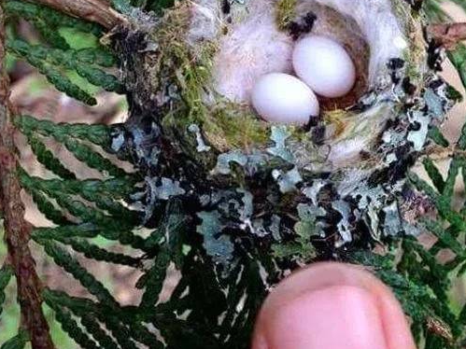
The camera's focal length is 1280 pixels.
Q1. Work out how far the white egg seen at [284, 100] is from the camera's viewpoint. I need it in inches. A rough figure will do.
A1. 9

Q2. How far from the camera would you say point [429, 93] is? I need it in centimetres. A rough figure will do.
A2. 20

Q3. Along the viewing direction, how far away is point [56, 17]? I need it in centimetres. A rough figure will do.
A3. 20

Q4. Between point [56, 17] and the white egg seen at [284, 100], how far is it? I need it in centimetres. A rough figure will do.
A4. 4

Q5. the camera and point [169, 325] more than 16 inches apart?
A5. nope

